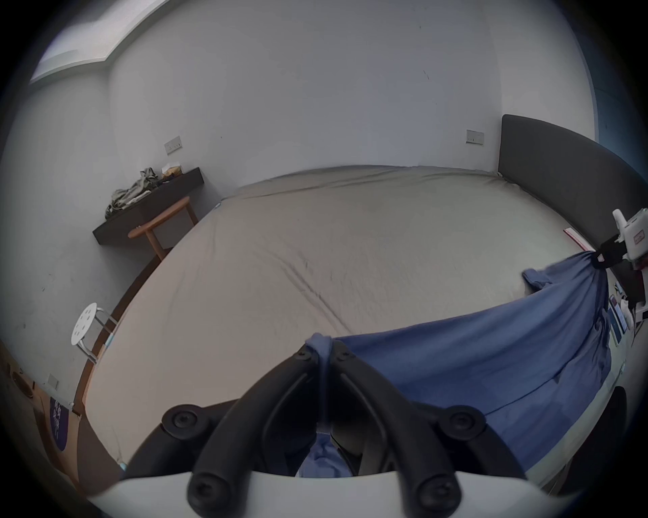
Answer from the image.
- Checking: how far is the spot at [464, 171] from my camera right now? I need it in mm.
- 994 mm
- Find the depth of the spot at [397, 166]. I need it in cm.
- 109.9 cm
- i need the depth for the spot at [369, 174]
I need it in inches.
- 38.6 in
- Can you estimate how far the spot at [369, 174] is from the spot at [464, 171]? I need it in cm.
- 72.9 cm
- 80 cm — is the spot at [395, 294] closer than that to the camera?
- yes
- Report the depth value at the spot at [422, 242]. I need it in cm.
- 46.3 cm
